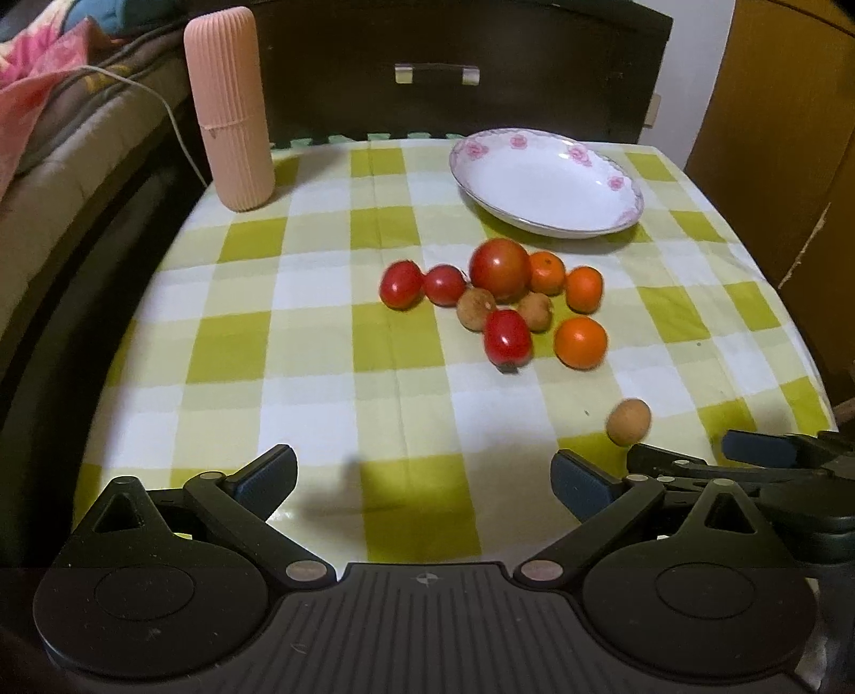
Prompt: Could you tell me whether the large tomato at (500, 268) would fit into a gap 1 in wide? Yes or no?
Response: no

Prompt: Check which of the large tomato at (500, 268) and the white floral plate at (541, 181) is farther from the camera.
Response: The white floral plate, by depth.

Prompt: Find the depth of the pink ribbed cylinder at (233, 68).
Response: Looks like 8 in.

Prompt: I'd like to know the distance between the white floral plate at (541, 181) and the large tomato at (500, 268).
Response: Best guess: 7 in.

